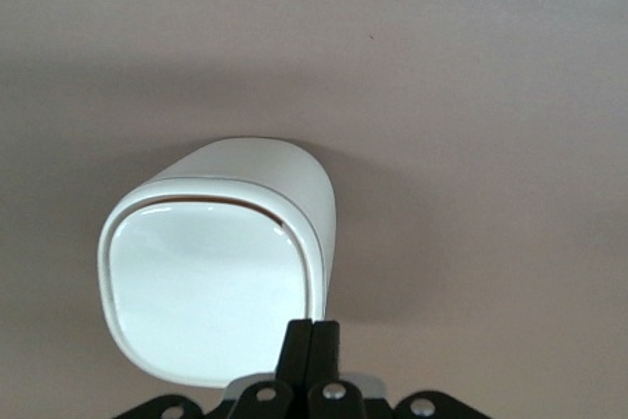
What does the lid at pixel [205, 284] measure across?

0.118 m wide.

